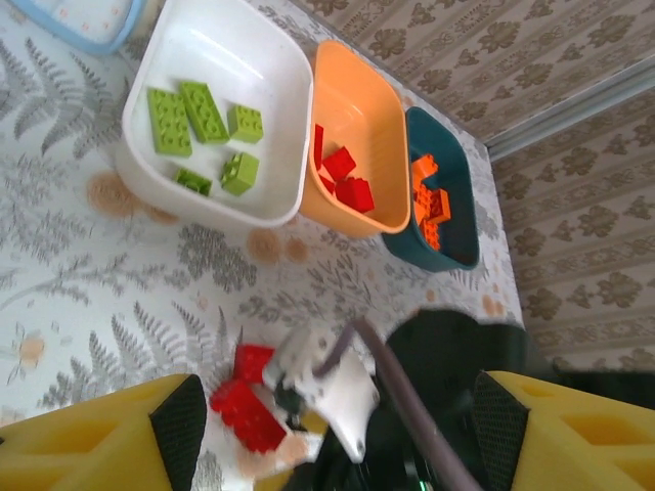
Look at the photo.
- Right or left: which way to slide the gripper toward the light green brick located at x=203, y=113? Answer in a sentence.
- With the gripper as reference, the light green brick located at x=203, y=113 sits to the left.
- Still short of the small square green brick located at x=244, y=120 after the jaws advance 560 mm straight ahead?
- no
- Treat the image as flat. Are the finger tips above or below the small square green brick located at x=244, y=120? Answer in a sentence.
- The finger tips appear below the small square green brick located at x=244, y=120 in the image.
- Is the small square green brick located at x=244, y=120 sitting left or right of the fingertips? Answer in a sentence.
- The side of the gripper that the small square green brick located at x=244, y=120 is on is the left.
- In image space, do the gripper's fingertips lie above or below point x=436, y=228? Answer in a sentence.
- In the photo, the gripper's fingertips are below point x=436, y=228.
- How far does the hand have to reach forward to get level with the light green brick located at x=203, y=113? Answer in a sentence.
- Ignoring sideways offset, the light green brick located at x=203, y=113 is ahead of the fingertips along the approach axis by 34.5 cm.
